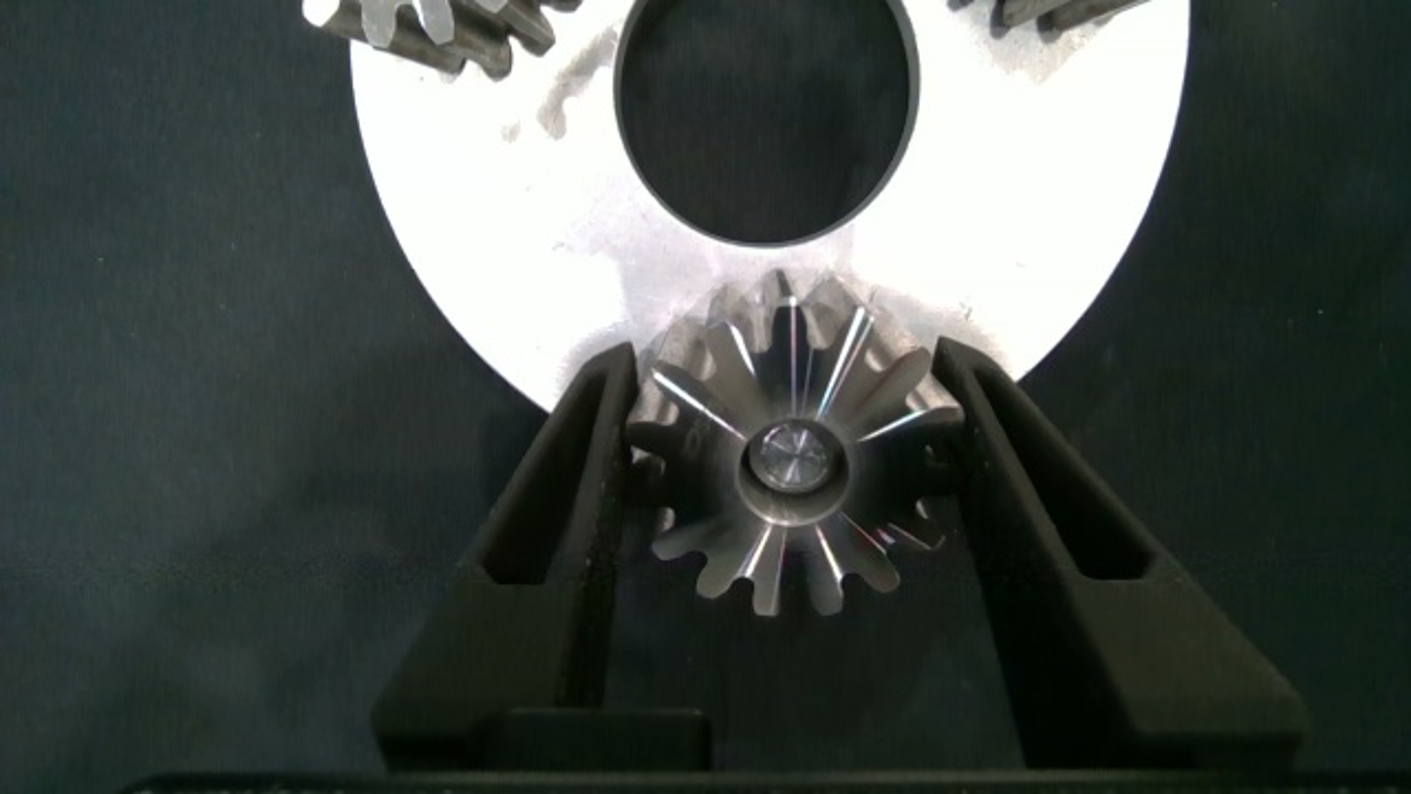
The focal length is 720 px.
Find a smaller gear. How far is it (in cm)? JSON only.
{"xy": [796, 411], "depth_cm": 10.2}
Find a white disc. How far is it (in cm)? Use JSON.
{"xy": [561, 265], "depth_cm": 12.6}
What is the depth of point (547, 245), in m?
0.12
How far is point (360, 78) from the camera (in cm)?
11.7
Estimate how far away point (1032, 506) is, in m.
0.09
